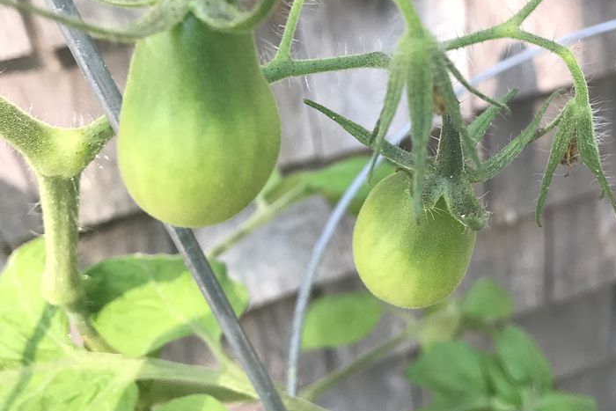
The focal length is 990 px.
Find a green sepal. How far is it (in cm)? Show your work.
Location: (557, 152)
Opposite edges: (537, 224), (573, 99)
Size in the image = sqrt((573 - 537)^2 + (224 - 99)^2) = 130 px
Actual size ≈ 2.7 cm
Distance from the camera = focal length * actual size / size in the image = 990 * 2.7 / 130 = 20.6 cm
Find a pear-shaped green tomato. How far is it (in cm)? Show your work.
Location: (197, 125)
Opposite edges: (193, 226), (199, 21)
Size in the image = sqrt((199 - 193)^2 + (226 - 21)^2) = 205 px
Actual size ≈ 3.5 cm
Distance from the camera = focal length * actual size / size in the image = 990 * 3.5 / 205 = 16.9 cm
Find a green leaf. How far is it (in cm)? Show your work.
Location: (152, 301)
Opposite edges: (87, 297), (245, 305)
Size in the image = sqrt((245 - 87)^2 + (305 - 297)^2) = 158 px
Actual size ≈ 4.4 cm
Distance from the camera = focal length * actual size / size in the image = 990 * 4.4 / 158 = 27.6 cm
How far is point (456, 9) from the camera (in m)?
0.391
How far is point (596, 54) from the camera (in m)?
0.410
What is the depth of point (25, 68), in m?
0.345
